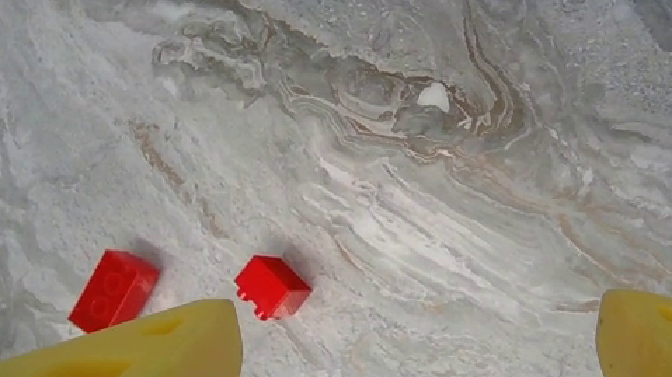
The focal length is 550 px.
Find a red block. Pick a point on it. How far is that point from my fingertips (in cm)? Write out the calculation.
Where the fingertips would meet: at (417, 319), depth ~ 9.3 cm
Red block: at (124, 279), depth ~ 34.1 cm
Ahead = object depth - fingertip depth = 34.1 - 9.3 = 24.8 cm
Right of the fingertips ~ -18.1 cm
Down from the fingertips ~ 6.9 cm
Distance = sqrt(ahead**2 + right**2 + down**2) = sqrt(24.8**2 + (-18.1)**2 + 6.9**2) = 31.5 cm
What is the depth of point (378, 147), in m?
0.350
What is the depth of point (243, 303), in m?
0.340
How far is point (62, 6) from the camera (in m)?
0.456
